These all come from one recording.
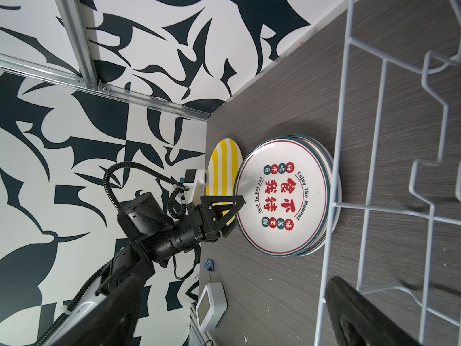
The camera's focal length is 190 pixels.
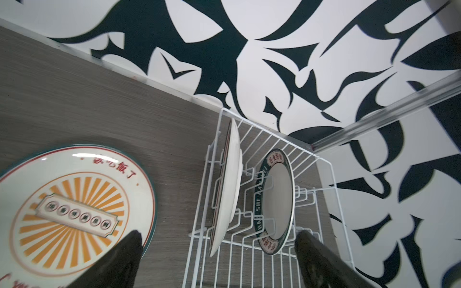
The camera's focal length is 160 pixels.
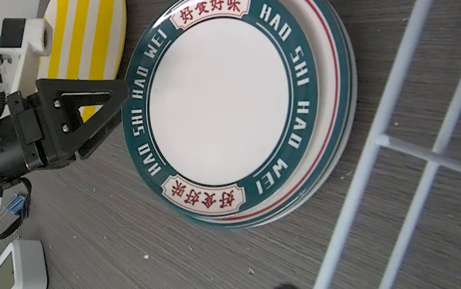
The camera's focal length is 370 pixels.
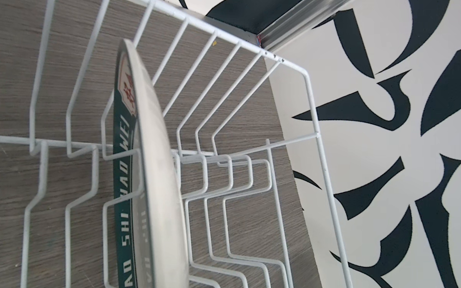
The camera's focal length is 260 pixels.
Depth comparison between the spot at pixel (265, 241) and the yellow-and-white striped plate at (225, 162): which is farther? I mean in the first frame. the yellow-and-white striped plate at (225, 162)
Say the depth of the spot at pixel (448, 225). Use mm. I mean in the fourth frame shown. 387 millimetres
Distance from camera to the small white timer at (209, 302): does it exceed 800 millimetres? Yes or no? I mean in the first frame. no
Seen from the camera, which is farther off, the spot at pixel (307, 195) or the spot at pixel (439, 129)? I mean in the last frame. the spot at pixel (307, 195)
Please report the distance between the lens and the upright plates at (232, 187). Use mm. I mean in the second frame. 179 millimetres
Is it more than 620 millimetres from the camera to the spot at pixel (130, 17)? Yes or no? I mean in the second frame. no
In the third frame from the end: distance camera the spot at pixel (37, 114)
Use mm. 268 millimetres
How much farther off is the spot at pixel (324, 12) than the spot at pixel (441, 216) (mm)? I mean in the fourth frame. 79 millimetres
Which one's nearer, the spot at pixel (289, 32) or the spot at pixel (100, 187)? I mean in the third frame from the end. the spot at pixel (100, 187)
